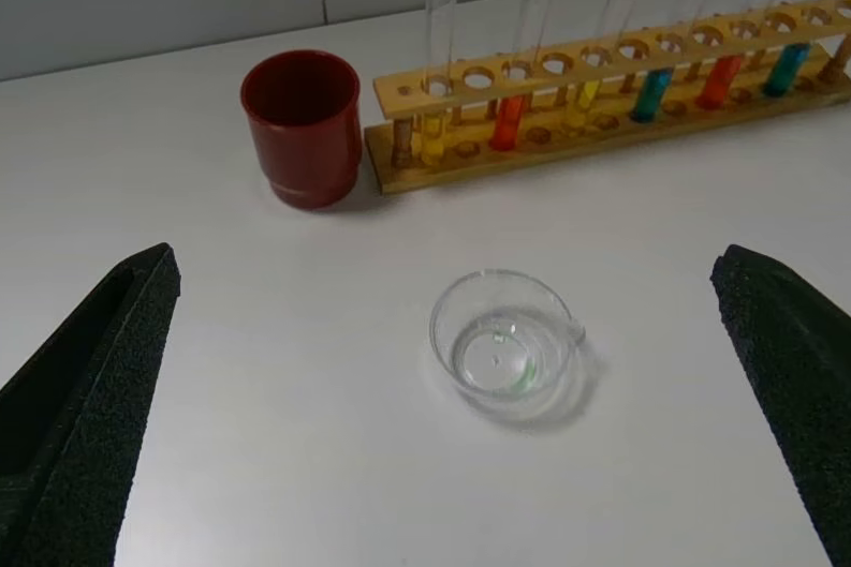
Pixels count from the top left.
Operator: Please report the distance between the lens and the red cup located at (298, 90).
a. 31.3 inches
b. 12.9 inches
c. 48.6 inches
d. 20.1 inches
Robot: d
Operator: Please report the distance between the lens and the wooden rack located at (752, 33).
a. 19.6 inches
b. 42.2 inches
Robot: a
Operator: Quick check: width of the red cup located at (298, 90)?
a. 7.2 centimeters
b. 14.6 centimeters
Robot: a
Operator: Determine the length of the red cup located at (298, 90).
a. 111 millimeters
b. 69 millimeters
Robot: a
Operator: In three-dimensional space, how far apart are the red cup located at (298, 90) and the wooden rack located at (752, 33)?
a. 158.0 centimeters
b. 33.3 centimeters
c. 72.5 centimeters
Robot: b
